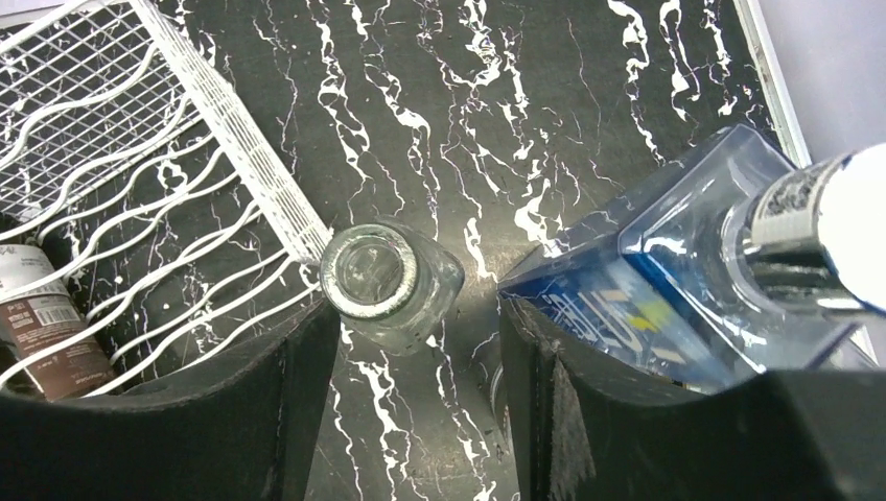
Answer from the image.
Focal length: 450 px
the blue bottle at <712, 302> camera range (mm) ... 111
